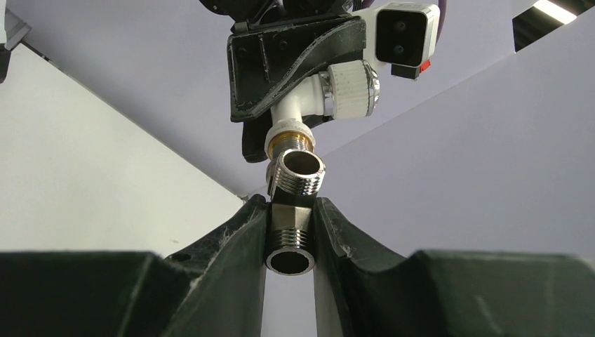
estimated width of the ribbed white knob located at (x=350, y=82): 23 mm
